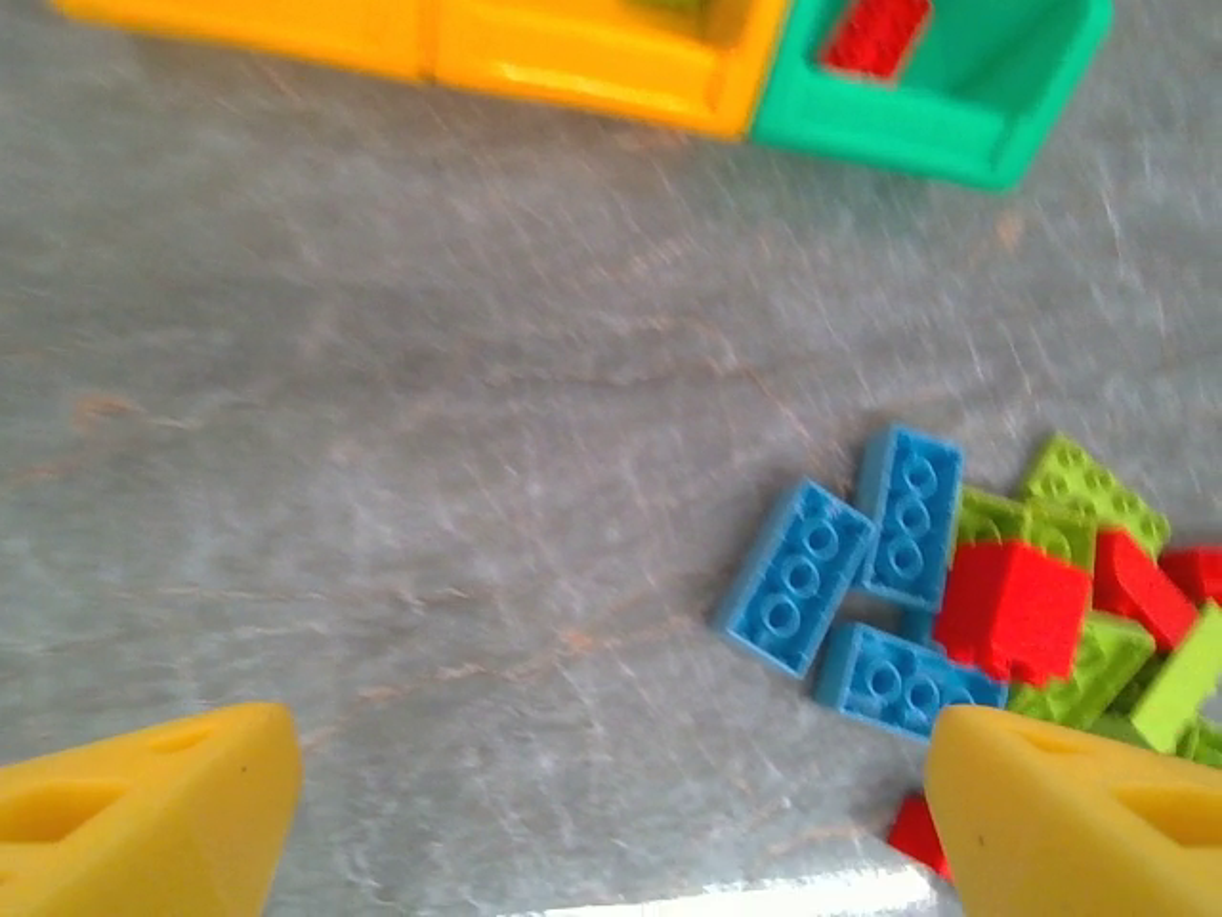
In terms of width, is the light blue brick near (x=909, y=478) larger than 0.07 meters?

no

To be centred horizontally in the shot, must the lime green brick near (x=1066, y=478) move to the right or to the left?

left

